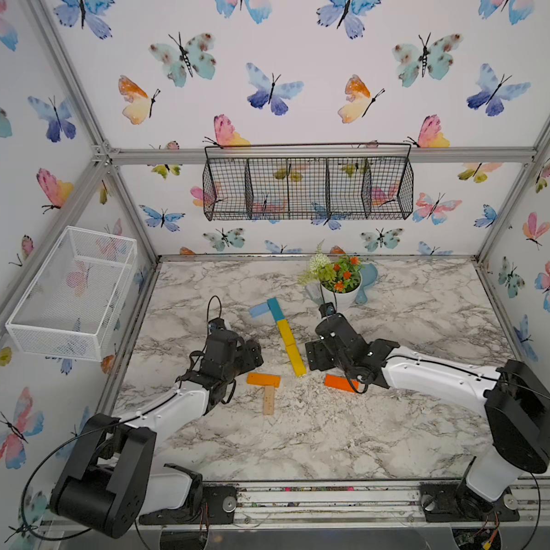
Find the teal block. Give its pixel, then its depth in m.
(273, 303), 1.111 m
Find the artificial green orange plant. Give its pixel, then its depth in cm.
(340, 275), 98.3 cm
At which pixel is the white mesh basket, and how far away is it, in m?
(81, 286), 0.893 m
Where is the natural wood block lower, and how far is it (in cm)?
(268, 390), 91.6 cm
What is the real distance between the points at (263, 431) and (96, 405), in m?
0.478
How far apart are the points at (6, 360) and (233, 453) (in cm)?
50.7
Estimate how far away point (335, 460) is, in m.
0.819
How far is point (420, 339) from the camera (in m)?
1.032
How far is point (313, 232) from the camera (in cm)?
119.0
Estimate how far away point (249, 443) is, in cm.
84.1
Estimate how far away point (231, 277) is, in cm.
118.3
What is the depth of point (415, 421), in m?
0.873
